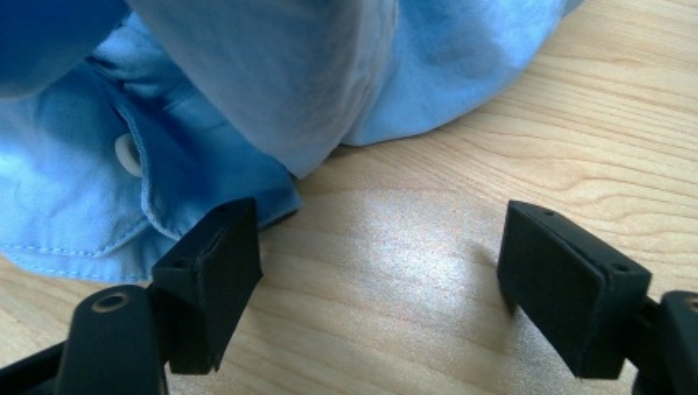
| 3D dist point (547, 155) to point (107, 297) | 13.3 cm. |
| closer to camera (point (124, 297) vs point (308, 232)) | Point (124, 297). |
| point (486, 45) or point (107, 297) farther away | Point (486, 45). |
| point (191, 186) z-depth | 9.8 cm. |
| distance point (308, 232) to point (124, 297) | 5.6 cm. |
| camera depth of point (547, 155) | 12.6 cm. |
| camera depth of point (333, 198) | 11.6 cm. |
